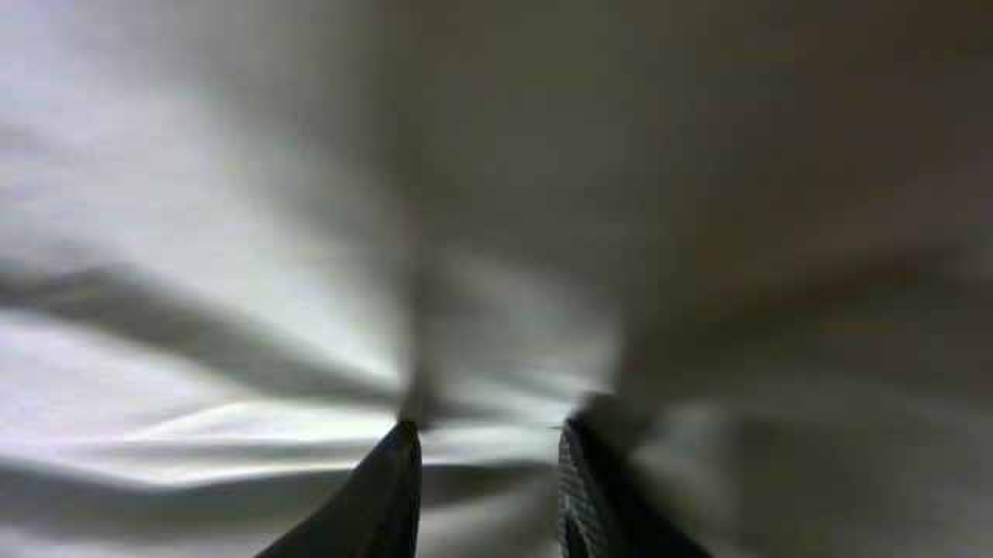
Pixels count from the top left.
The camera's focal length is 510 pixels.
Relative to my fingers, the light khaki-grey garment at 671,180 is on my right.
